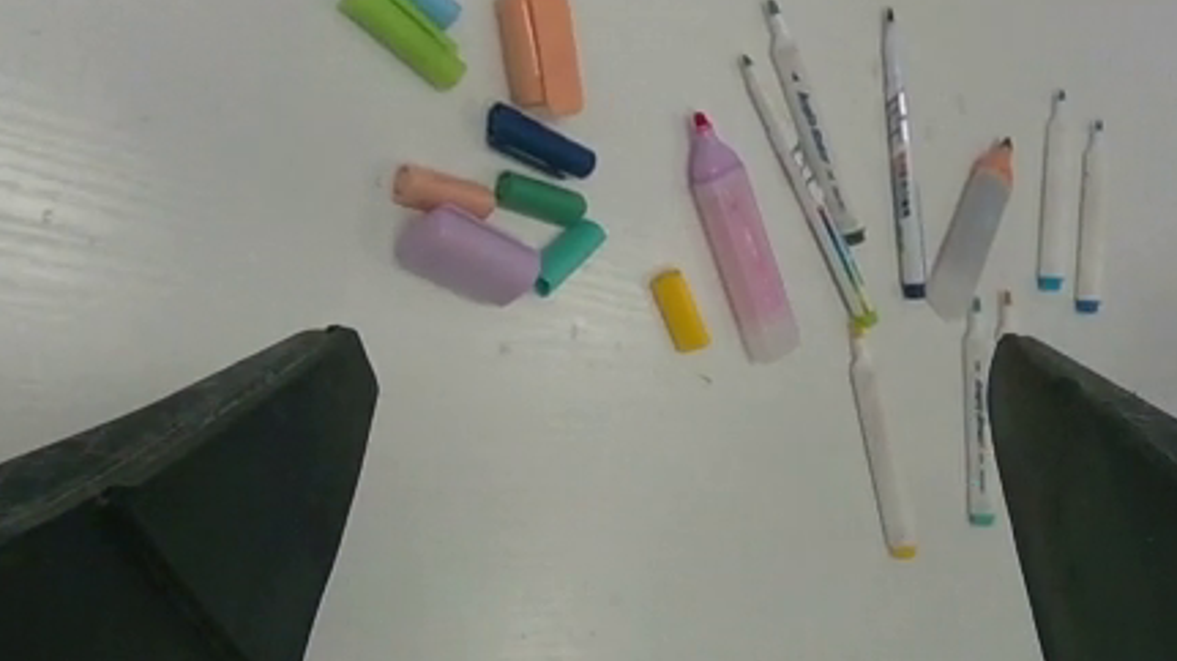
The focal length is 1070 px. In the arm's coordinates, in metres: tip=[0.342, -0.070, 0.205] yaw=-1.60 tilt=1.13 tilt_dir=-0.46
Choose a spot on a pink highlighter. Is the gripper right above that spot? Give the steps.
Pink highlighter: pixel (725, 195)
Spot straight below the gripper: (227, 330)
Offset right in the image ≈ 0.178 m
Offset up in the image ≈ 0.052 m
Image right, in the arm's axes = (cos(yaw), sin(yaw)) = (cos(-1.60), sin(-1.60)) = (-0.029, -1.000)
Image up, in the arm's axes = (-sin(yaw), cos(yaw)) = (1.000, -0.029)
Move = offset right * image right + offset up * image up = 0.178 * (-0.029, -1.000) + 0.052 * (1.000, -0.029) = (0.047, -0.180) m
Goal = tip + move = (0.342, -0.070) + (0.047, -0.180) = (0.389, -0.250) m
Distance to move = sqrt(0.047^2 + (-0.180)^2) = 0.186 m
Lined up (within 0.02 m)? 0.186 >= 0.02, so no
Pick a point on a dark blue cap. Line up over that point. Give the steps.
Dark blue cap: pixel (517, 135)
Spot straight below the gripper: (227, 330)
Offset right in the image ≈ 0.087 m
Offset up in the image ≈ 0.065 m
Image right, in the arm's axes = (cos(yaw), sin(yaw)) = (cos(-1.60), sin(-1.60)) = (-0.029, -1.000)
Image up, in the arm's axes = (-sin(yaw), cos(yaw)) = (1.000, -0.029)
Move = offset right * image right + offset up * image up = 0.087 * (-0.029, -1.000) + 0.065 * (1.000, -0.029) = (0.062, -0.089) m
Goal = tip + move = (0.342, -0.070) + (0.062, -0.089) = (0.404, -0.159) m
Distance to move = sqrt(0.062^2 + (-0.089)^2) = 0.108 m
Lined up before moving (within 0.02 m)? 0.108 >= 0.02, so no
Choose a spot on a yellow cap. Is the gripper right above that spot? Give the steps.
Yellow cap: pixel (675, 299)
Spot straight below the gripper: (227, 330)
Offset right in the image ≈ 0.160 m
Offset up in the image ≈ 0.012 m
Image right, in the arm's axes = (cos(yaw), sin(yaw)) = (cos(-1.60), sin(-1.60)) = (-0.029, -1.000)
Image up, in the arm's axes = (-sin(yaw), cos(yaw)) = (1.000, -0.029)
Move = offset right * image right + offset up * image up = 0.160 * (-0.029, -1.000) + 0.012 * (1.000, -0.029) = (0.007, -0.160) m
Goal = tip + move = (0.342, -0.070) + (0.007, -0.160) = (0.349, -0.230) m
Distance to move = sqrt(0.007^2 + (-0.160)^2) = 0.160 m
Lined up (within 0.02 m)? 0.160 >= 0.02, so no
